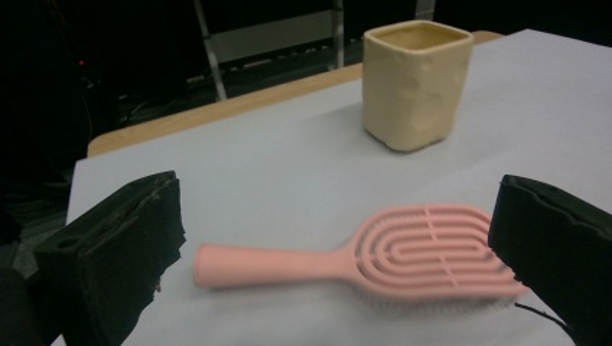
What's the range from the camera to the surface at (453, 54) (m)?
0.279 m.

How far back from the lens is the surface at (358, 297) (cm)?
21.9 cm.

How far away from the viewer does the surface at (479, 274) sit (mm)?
188 mm.

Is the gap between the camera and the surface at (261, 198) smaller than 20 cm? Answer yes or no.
No.

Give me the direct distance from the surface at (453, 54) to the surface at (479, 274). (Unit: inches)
7.6 in.

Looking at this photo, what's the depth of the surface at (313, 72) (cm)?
204.2 cm.

